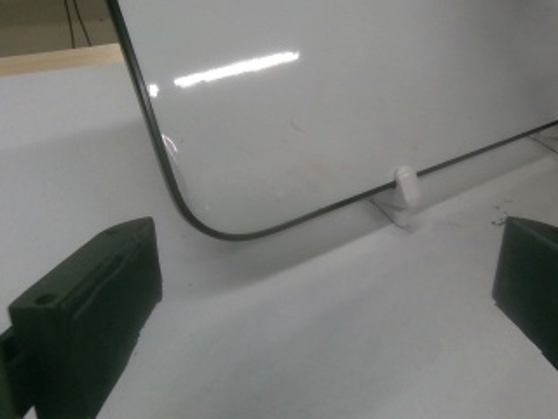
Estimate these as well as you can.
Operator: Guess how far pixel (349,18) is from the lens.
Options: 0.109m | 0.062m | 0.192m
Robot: 0.192m
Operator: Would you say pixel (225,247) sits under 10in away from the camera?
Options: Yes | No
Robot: Yes
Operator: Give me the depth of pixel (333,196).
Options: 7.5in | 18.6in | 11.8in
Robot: 7.5in
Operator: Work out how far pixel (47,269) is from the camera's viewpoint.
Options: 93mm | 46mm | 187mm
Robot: 187mm
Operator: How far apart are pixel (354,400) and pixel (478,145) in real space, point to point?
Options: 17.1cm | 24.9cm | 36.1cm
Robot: 17.1cm
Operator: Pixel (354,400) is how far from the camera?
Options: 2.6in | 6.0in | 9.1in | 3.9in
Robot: 6.0in
